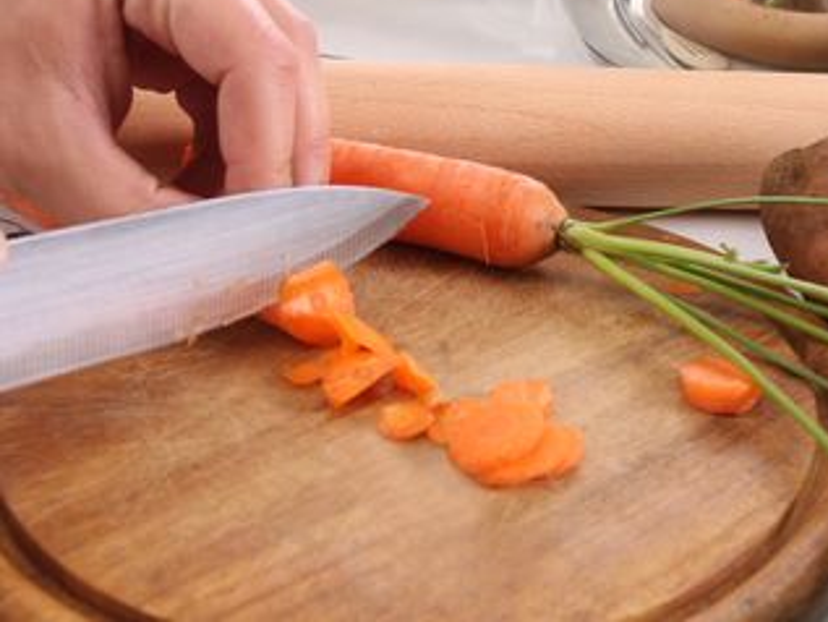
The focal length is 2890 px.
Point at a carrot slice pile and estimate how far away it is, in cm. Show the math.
Location: (421, 406)
Opposite edges: (272, 307), (570, 471)
Span in the image = √((570 − 272)² + (471 − 307)²) = 340 px
Real span ≈ 9.6 cm
Depth = focal length × real span ÷ span in the image = 2890 × 9.6 ÷ 340 = 81.6 cm
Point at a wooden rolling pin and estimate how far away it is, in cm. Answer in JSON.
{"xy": [638, 118], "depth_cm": 96.3}
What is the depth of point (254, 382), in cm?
82.7
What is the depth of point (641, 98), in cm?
97.0
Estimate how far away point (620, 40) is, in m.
1.062
